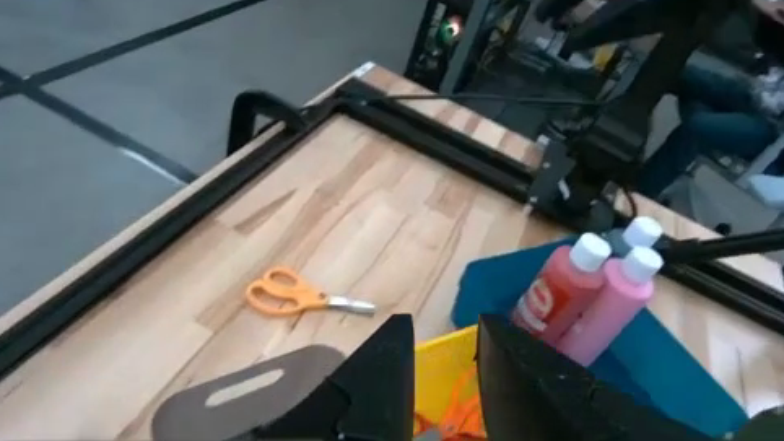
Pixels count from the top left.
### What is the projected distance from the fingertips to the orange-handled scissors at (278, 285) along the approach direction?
374 millimeters

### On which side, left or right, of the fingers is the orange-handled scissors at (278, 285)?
Left

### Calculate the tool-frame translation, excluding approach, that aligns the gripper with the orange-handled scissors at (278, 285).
Left: 133 millimeters, down: 155 millimeters

